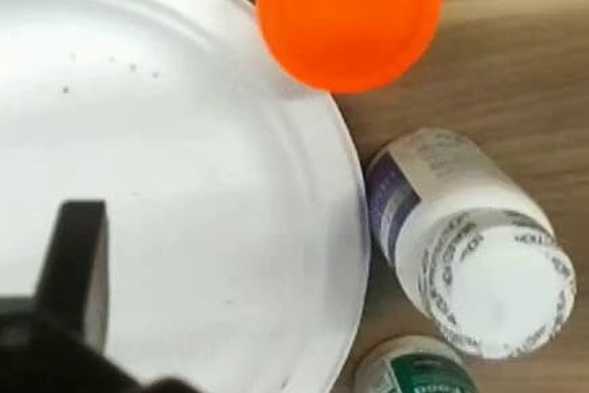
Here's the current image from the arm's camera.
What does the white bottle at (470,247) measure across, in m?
0.044

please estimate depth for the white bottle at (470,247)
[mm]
264

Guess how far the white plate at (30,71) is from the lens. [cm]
33.0

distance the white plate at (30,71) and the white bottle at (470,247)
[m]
0.152

